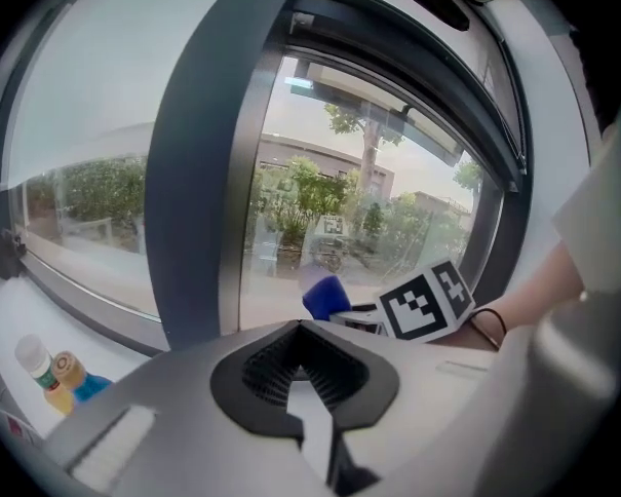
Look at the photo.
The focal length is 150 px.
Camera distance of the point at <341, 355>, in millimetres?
68 millimetres
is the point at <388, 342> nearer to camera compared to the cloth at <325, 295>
yes
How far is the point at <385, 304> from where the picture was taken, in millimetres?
146 millimetres
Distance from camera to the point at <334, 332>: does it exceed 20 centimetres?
no
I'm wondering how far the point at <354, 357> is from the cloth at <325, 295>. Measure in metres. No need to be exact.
0.20 metres
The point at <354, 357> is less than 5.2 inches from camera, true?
yes
